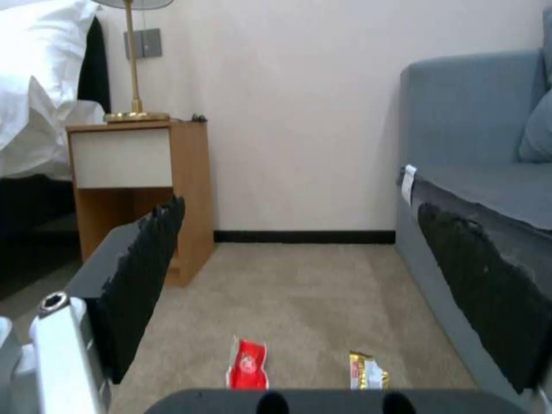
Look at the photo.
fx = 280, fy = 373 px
Between the point at [75, 175] and the point at [306, 111], what's closest to the camera?

point at [75, 175]

What's the z-distance of the point at [289, 296] from the camera? Answer in mm.

937

Which is closer to the camera if you compare the point at [302, 20] and the point at [531, 130]?

point at [531, 130]

depth of the point at [460, 156]
Answer in mm.

1006

